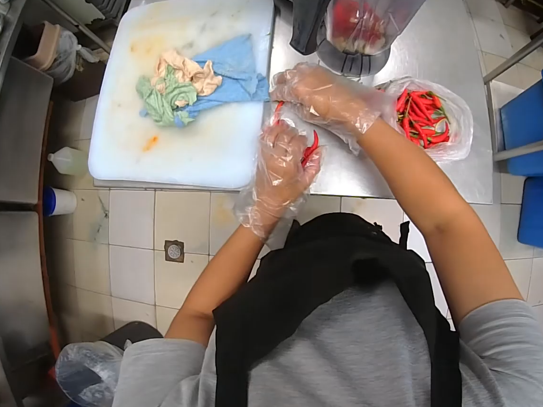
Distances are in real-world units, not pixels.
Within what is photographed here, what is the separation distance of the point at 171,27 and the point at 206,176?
12.60 inches

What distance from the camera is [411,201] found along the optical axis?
317 mm

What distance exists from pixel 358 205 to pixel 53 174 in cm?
163.8

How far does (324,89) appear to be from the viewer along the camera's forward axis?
39.2cm

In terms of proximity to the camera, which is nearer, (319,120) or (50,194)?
(319,120)

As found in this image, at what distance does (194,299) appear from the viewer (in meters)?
0.39

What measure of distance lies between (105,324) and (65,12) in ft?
5.88

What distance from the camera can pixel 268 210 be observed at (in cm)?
43.4

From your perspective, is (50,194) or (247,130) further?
(50,194)

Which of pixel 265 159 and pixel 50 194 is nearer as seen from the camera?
pixel 265 159

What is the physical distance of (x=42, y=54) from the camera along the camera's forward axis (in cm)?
90.1

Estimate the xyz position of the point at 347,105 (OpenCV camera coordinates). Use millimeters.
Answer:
(103, -132, 368)

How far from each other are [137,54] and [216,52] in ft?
0.58

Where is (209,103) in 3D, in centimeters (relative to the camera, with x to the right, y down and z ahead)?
(-10.3, -16.5, 45.5)

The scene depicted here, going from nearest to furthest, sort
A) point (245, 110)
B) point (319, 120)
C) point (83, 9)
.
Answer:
point (319, 120), point (245, 110), point (83, 9)

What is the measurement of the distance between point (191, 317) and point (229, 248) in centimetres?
11.5

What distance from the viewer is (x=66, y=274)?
1538 mm

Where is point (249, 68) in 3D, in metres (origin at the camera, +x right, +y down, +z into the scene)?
(-0.038, -0.230, 0.459)

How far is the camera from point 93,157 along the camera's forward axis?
49.9cm

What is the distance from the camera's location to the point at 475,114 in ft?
1.45

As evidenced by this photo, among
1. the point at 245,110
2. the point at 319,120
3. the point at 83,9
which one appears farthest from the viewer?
the point at 83,9

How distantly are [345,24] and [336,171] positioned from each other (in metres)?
0.25

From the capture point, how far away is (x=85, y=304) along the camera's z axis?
149.2cm
